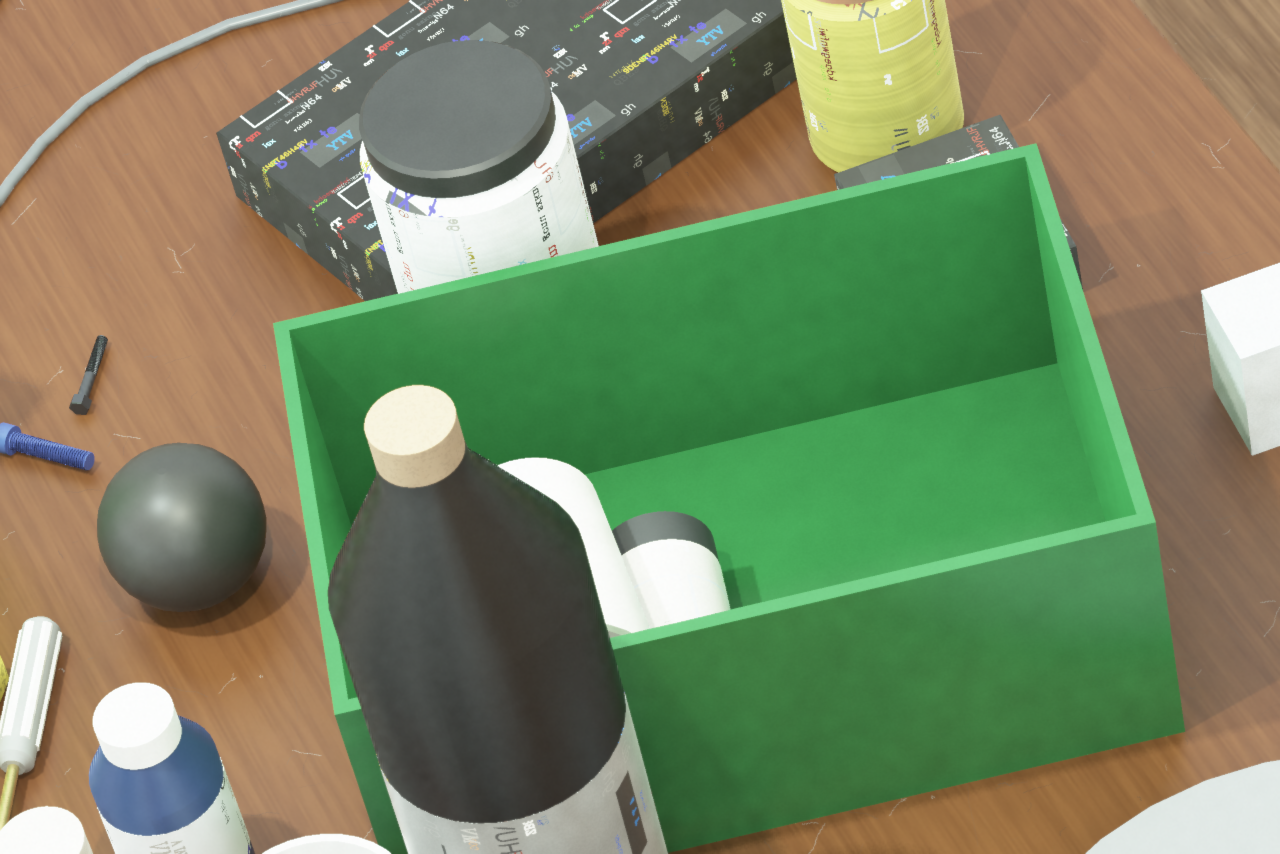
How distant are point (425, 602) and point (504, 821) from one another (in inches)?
4.04

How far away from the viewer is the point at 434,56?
1.99m

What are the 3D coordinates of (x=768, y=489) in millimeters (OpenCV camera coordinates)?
(51, 25, 2012)

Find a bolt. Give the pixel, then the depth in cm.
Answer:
(89,377), 211.2 cm

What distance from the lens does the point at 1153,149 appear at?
2.11m

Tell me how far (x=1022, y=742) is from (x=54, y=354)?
1.575 ft

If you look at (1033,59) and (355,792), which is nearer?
(355,792)

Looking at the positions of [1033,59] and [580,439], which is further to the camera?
[1033,59]

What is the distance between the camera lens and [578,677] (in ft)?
5.58

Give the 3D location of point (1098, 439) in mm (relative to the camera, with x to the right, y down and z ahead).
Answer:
(172, 5, 1912)

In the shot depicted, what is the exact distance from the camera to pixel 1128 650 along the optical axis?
186.2 cm

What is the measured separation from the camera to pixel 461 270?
198.0cm

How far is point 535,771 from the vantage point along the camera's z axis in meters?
1.71

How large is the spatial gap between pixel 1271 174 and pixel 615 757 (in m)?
0.49

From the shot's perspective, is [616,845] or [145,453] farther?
[145,453]

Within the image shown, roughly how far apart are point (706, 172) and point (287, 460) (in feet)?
0.72

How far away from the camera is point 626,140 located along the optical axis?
2117mm

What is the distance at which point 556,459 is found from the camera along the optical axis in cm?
202.5
